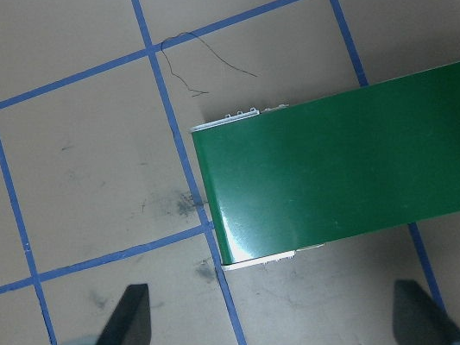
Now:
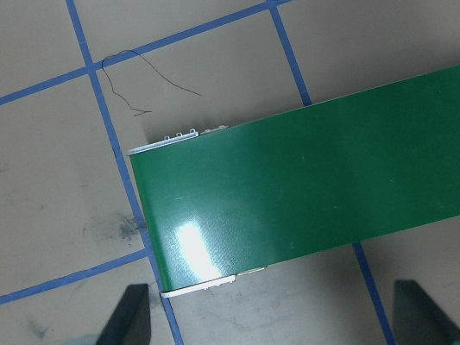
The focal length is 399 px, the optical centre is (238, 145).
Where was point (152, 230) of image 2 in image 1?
[213, 206]
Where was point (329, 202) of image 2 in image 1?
[389, 180]
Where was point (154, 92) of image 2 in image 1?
[212, 73]
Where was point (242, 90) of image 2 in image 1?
[299, 72]
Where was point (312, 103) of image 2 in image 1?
[368, 83]
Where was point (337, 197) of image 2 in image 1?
[398, 175]
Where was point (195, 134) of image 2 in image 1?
[256, 112]
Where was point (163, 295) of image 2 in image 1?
[222, 268]
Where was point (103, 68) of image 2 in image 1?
[162, 50]
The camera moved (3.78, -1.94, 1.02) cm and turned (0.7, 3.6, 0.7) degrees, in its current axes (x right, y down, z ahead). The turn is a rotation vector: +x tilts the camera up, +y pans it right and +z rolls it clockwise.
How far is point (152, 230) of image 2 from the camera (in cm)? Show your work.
In image 1: (213, 206)
Lens distortion: small
Corrected for the turn = (213, 206) rotated by (-0.7, -3.6, -0.7) degrees = (188, 212)
Parallax in x = 188 - 152 = 36 px
Pixels from centre = 188 - 238 = -50 px
Depth = (focal length × move right - pixels from centre × move ahead) / parallax = (399 × 3.78 - (-50) × 1.02) / 36 = (1508.22 - (-51)) / 36 = 1559.22 / 36 = 43.3 cm
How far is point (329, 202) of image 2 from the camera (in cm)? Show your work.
In image 1: (389, 180)
Lens distortion: small
Corrected for the turn = (389, 180) rotated by (-0.7, -3.6, -0.7) degrees = (362, 182)
Parallax in x = 362 - 329 = 33 px
Pixels from centre = 362 - 238 = 124 px
Depth = (focal length × move right - pixels from centre × move ahead) / parallax = (399 × 3.78 - 124 × 1.02) / 33 = (1508.22 - 126.48) / 33 = 1381.74 / 33 = 41.9 cm
